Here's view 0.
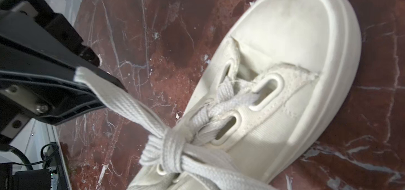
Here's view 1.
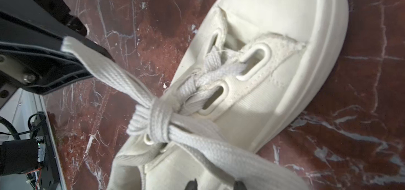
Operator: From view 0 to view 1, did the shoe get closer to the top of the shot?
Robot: Yes.
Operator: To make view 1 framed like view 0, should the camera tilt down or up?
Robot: Up.
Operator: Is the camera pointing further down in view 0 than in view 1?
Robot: No.
